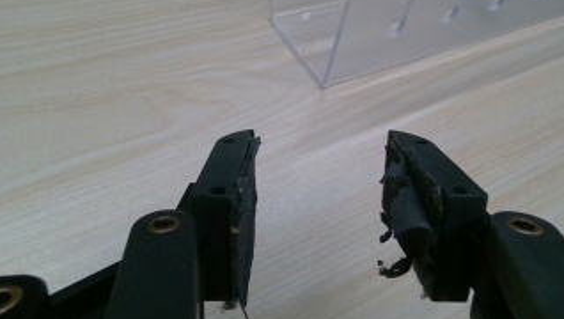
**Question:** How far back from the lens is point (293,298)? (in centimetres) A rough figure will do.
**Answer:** 14 centimetres.

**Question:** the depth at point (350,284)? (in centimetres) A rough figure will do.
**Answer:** 15 centimetres.

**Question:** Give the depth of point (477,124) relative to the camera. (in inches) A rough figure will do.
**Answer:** 8 inches.

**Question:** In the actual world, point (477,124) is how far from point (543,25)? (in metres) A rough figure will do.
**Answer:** 0.13 metres.

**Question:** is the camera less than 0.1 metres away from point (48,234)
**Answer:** No.

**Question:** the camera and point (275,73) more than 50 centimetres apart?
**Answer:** No.

